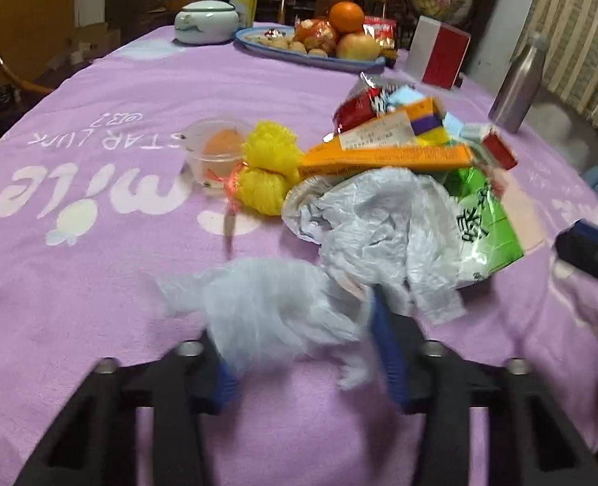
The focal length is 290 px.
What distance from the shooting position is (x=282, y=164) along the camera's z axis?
0.545 ft

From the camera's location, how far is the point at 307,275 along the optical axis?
12.0cm

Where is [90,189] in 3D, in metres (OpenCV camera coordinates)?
(-0.156, -0.036, 0.174)

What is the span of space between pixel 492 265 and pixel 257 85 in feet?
1.076

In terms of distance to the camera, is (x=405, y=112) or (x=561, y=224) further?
(x=561, y=224)

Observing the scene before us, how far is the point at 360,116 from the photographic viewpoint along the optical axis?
0.203m

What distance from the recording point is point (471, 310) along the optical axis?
0.514 ft

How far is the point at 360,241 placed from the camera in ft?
0.432

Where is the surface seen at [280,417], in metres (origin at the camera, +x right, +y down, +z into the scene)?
(-0.009, 0.074, 0.108)

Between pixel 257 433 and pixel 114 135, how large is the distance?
26.4 centimetres

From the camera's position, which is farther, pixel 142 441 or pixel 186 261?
pixel 186 261

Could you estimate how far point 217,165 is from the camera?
0.587ft

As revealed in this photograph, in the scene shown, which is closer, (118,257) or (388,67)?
(118,257)

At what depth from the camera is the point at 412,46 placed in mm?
490

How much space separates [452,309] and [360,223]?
0.207 ft

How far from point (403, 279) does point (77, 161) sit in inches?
10.26

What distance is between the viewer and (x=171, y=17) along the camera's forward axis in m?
1.445

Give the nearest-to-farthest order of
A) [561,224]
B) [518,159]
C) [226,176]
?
[226,176]
[561,224]
[518,159]

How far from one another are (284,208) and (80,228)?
0.136m

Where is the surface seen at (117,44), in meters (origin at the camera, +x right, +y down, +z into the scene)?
(-1.355, -1.394, 1.443)

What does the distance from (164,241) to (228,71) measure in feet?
1.023

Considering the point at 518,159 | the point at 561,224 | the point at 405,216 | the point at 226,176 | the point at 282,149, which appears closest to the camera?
the point at 405,216

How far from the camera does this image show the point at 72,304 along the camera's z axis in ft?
0.391
